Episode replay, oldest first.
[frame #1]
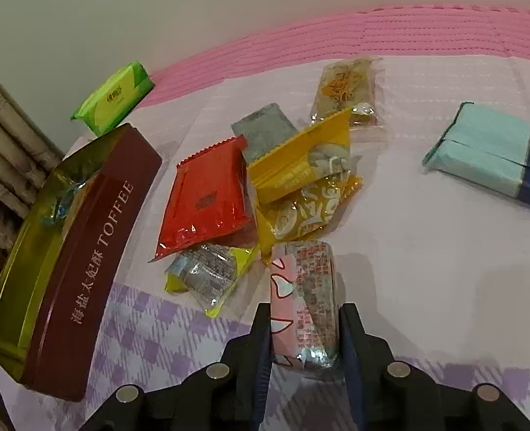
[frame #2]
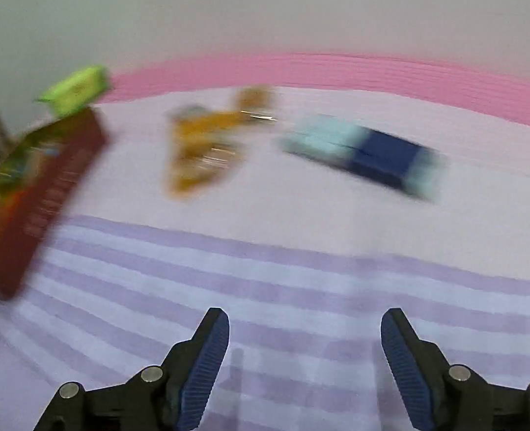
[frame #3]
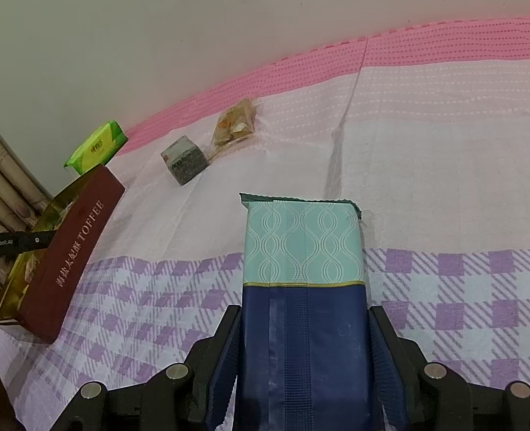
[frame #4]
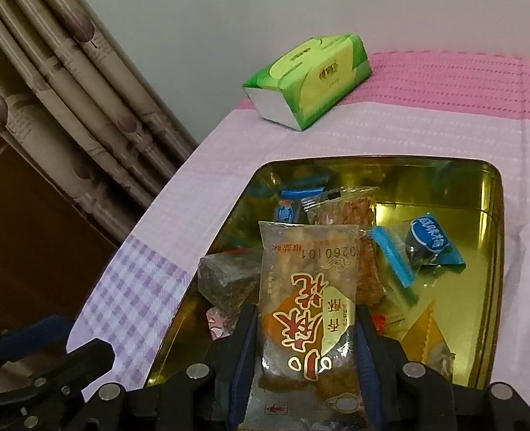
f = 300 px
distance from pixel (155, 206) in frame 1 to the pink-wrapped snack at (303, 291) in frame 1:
170 mm
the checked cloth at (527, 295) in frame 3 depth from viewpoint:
88 mm
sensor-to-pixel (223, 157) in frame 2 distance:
234 mm
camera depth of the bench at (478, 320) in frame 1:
93 mm
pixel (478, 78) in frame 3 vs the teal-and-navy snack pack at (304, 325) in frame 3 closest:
The teal-and-navy snack pack at (304, 325) in frame 3
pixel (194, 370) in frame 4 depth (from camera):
77 mm
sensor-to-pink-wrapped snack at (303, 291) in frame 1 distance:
102 mm
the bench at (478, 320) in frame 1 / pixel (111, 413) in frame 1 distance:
129 mm
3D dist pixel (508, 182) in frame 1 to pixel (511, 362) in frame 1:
82 mm
